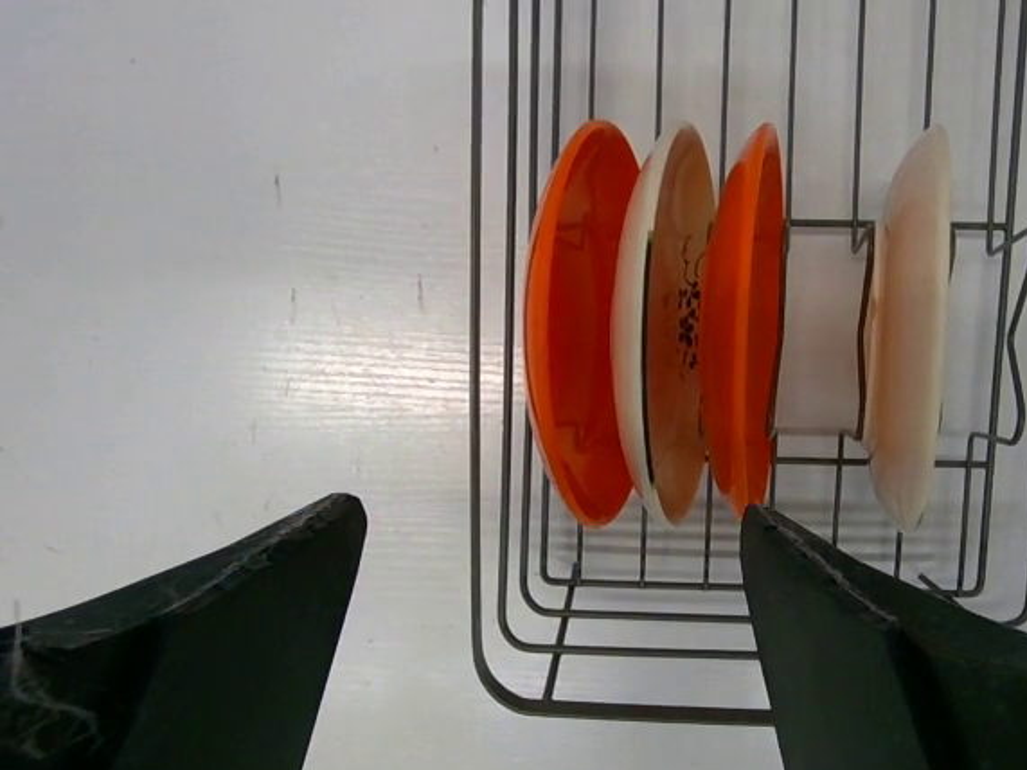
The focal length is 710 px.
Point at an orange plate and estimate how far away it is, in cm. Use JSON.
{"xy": [581, 214], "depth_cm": 22.1}
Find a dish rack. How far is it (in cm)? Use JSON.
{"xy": [617, 621], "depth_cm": 36.0}
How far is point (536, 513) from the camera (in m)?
0.355
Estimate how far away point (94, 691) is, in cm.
6.9
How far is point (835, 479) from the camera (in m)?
0.349
